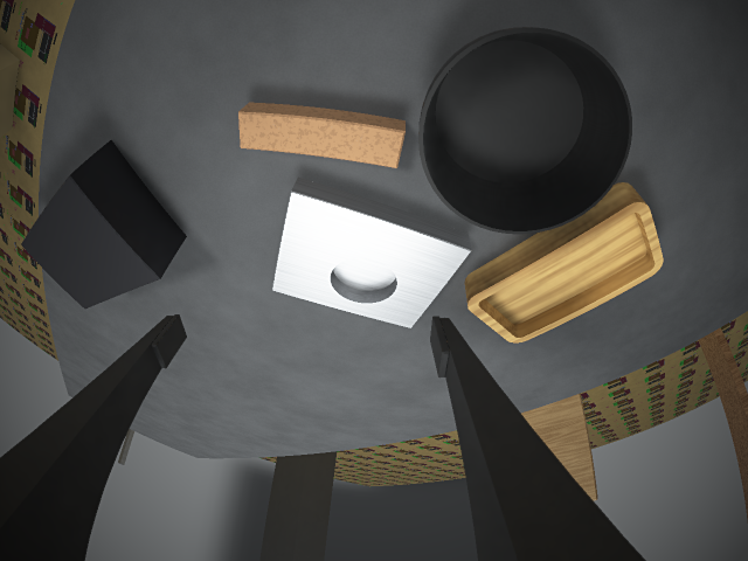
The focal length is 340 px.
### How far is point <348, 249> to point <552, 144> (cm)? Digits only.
11.5

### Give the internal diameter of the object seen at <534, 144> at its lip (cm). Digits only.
8.2

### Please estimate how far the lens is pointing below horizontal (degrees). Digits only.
42

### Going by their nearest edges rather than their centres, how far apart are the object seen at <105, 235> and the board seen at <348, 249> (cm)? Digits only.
6.5

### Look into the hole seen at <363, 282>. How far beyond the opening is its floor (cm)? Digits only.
1.0

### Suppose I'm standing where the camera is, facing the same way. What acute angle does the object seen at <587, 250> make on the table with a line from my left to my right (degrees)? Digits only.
47

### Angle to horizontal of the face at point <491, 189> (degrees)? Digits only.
70

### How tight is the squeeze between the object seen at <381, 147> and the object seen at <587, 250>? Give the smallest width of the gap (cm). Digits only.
8.6

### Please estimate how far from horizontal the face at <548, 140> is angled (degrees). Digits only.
0

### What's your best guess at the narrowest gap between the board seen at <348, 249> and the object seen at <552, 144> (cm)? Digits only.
2.9

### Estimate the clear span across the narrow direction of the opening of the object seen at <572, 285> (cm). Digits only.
5.6

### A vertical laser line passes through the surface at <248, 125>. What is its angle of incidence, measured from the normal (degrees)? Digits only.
0

